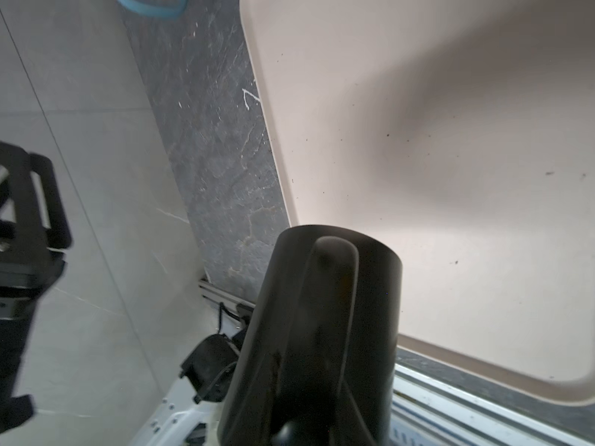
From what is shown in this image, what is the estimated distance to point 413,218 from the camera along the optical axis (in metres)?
0.221

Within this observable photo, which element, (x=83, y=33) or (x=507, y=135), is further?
(x=83, y=33)

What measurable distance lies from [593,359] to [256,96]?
0.375 m

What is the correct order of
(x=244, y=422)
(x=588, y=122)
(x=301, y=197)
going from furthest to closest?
1. (x=301, y=197)
2. (x=588, y=122)
3. (x=244, y=422)

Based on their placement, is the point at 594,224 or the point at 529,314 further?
the point at 529,314

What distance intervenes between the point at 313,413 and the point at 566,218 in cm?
19.2

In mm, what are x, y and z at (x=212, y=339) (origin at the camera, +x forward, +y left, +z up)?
(415, 140, -180)

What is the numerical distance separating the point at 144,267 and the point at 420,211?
2.115 feet

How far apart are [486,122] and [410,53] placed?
7.2 centimetres

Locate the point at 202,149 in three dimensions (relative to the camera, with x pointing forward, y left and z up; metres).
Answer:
(0.457, 0.172, 0.125)

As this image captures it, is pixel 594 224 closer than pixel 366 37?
Yes

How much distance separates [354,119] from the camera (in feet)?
0.761

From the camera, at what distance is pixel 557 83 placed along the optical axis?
0.458ft

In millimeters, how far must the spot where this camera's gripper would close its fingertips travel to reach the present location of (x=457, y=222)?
171

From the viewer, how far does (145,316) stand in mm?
627

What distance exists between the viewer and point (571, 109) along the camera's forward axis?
0.456 ft

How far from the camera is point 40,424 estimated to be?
1.640 ft

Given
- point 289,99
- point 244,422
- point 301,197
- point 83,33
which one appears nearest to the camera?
point 244,422

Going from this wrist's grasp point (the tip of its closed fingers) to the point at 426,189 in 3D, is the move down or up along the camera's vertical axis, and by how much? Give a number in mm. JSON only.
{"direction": "up", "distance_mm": 76}

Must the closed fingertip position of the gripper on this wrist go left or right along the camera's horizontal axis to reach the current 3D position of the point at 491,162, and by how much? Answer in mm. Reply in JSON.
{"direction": "right", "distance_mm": 134}

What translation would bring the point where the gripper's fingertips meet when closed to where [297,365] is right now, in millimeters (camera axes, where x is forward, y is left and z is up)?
(-15, 0, 8)

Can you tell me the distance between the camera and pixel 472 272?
20.1cm

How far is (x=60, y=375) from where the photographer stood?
52.1cm

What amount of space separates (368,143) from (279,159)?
118mm

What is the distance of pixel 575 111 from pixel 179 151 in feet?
1.864

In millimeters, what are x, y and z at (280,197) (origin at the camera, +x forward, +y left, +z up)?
(346, 23, 32)

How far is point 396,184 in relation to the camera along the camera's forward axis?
22.3 cm
